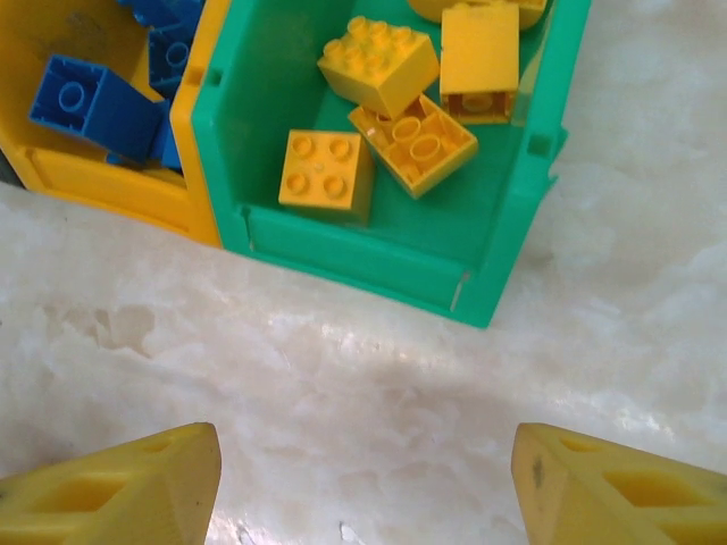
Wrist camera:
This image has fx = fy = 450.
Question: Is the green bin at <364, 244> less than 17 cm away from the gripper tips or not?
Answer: yes

